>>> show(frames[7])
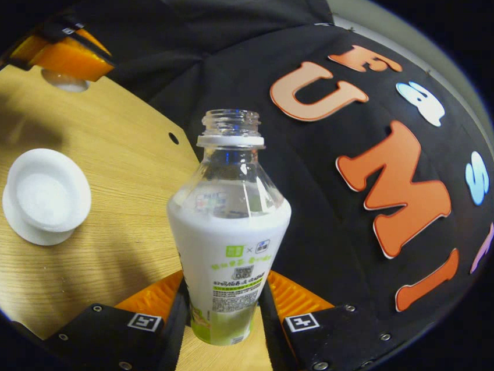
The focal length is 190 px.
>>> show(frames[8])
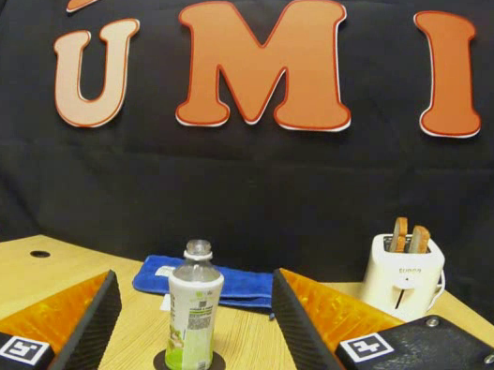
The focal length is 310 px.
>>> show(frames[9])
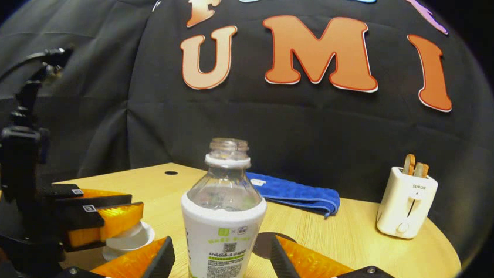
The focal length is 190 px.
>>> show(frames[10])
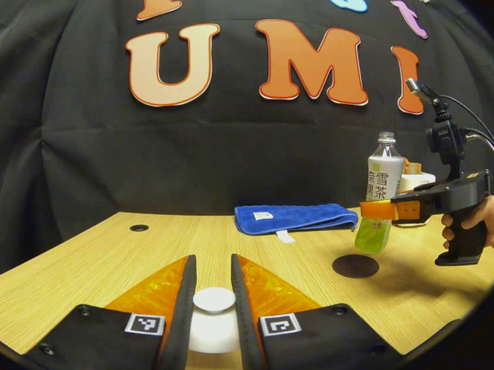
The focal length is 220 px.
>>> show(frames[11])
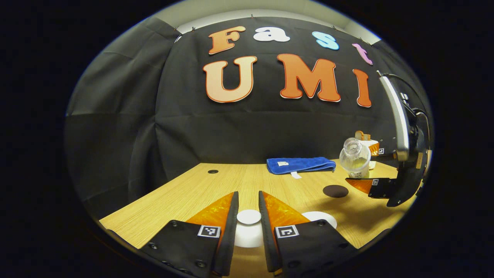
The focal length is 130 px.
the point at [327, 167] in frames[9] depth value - 489mm.
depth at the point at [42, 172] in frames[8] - 623mm.
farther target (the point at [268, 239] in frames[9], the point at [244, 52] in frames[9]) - The point at [244, 52] in frames[9].
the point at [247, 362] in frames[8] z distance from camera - 321mm.
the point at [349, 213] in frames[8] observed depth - 523mm.
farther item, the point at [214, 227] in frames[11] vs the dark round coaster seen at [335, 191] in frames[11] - The dark round coaster seen at [335, 191] in frames[11].
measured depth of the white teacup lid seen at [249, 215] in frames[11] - 93mm.
